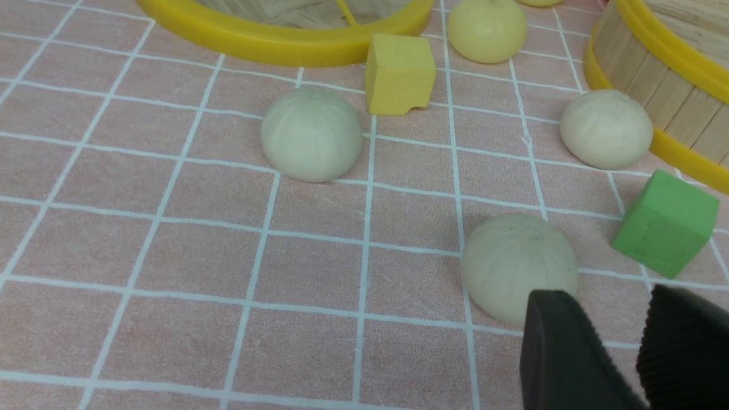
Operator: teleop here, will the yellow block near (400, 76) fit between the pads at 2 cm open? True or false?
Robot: False
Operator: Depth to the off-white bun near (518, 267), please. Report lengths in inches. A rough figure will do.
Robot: 10 in
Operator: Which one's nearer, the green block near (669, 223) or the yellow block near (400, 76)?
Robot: The green block
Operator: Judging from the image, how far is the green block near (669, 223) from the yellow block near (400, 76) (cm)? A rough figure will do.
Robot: 16 cm
